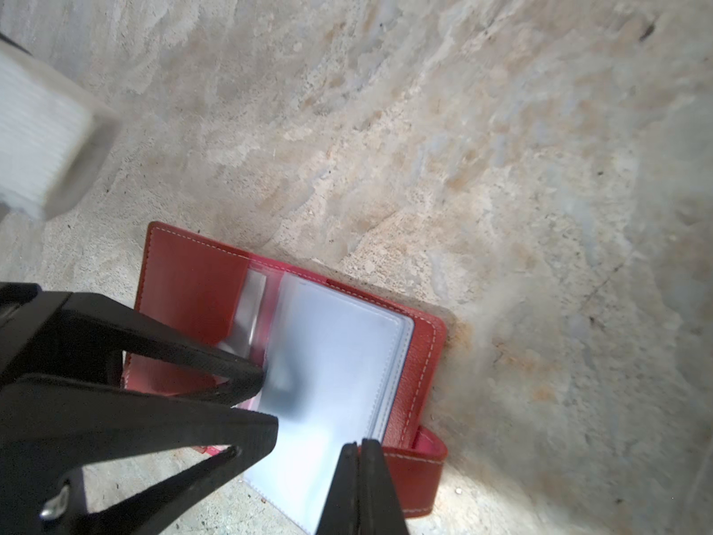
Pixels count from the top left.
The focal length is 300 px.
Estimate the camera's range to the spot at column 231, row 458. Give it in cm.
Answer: About 12 centimetres
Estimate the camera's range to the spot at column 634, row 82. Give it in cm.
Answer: About 10 centimetres
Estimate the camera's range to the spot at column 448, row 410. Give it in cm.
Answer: About 12 centimetres
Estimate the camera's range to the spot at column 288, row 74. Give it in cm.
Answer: About 17 centimetres
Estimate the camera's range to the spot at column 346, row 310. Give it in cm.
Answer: About 13 centimetres
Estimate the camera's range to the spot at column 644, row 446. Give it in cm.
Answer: About 9 centimetres
